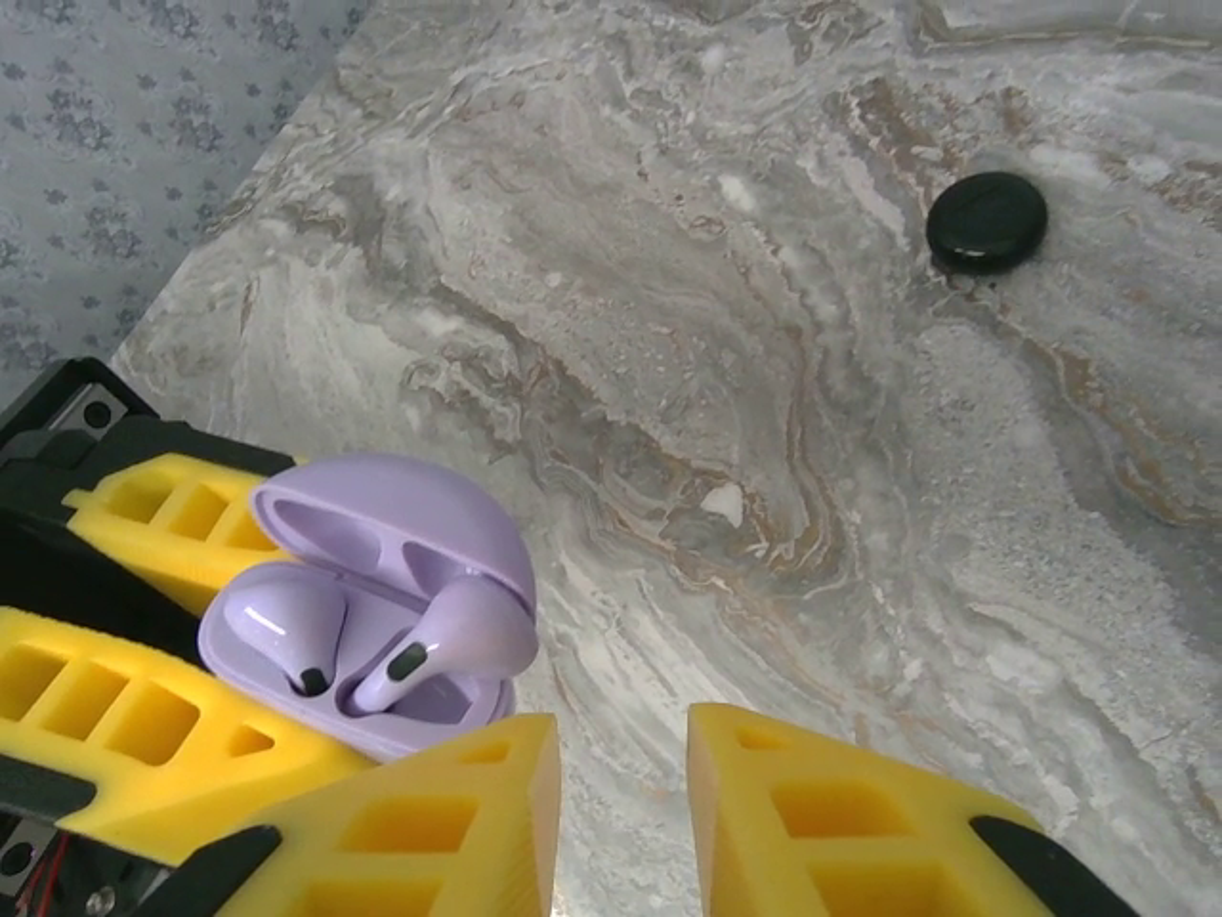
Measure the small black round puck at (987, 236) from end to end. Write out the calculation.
Real size: about 4.7 cm
Edge pixels: (987, 172), (987, 274)
Size in pixels = 274 - 172 = 102 px
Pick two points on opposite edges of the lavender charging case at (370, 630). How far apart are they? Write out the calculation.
Real size: about 4.0 cm
Edge pixels: (330, 732), (436, 466)
Size in pixels = sqrt((436 - 330)^2 + (732 - 466)^2) = 286 px
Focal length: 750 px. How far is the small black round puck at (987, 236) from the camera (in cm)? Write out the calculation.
Depth = focal length * real size / size in pixels = 750 * 4.7 / 102 = 34.6 cm
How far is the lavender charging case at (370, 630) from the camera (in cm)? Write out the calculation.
Depth = focal length * real size / size in pixels = 750 * 4.0 / 286 = 10.5 cm
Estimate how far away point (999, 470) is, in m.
0.30
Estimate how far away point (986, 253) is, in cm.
31.8
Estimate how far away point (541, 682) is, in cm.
34.4
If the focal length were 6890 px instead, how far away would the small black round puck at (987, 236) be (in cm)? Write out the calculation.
Depth = focal length * real size / size in pixels = 6890 * 4.7 / 102 = 317.5 cm
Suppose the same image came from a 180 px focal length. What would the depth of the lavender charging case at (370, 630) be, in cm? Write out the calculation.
Depth = focal length * real size / size in pixels = 180 * 4.0 / 286 = 2.5 cm
